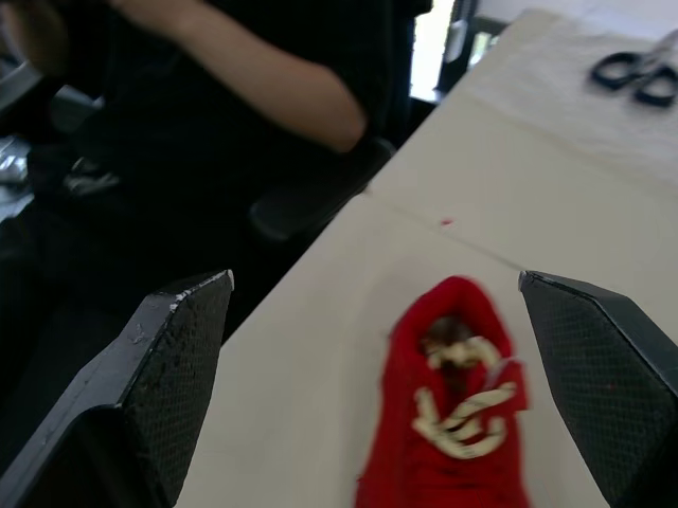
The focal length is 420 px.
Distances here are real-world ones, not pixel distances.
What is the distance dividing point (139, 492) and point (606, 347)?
3.05 inches

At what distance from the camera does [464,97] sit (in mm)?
381

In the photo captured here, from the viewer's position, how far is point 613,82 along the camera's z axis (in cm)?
39.1

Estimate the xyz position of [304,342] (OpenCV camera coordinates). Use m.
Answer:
(-0.020, 0.050, 0.233)

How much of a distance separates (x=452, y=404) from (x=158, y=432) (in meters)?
0.154

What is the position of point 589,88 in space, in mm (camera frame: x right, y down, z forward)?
(235, -156, 390)

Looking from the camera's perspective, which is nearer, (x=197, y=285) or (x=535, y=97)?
(x=197, y=285)

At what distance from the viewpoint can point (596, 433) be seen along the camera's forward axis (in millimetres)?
71

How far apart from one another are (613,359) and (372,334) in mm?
174

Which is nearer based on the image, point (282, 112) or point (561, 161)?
point (561, 161)

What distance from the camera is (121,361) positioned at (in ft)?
0.202

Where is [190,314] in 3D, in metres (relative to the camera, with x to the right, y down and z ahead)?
(-0.028, 0.011, 0.076)

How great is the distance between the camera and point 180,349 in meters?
0.072

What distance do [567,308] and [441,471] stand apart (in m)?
0.121

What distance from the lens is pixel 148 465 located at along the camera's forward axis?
0.201ft

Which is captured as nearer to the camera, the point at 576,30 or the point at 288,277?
the point at 288,277

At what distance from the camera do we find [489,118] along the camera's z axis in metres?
0.362

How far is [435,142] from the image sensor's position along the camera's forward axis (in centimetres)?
34.2

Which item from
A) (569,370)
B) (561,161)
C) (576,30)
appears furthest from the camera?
(576,30)

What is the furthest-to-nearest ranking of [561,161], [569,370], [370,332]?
[561,161] → [370,332] → [569,370]

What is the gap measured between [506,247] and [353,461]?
0.546 feet

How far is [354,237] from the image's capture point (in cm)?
28.1

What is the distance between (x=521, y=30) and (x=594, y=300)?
0.489 metres
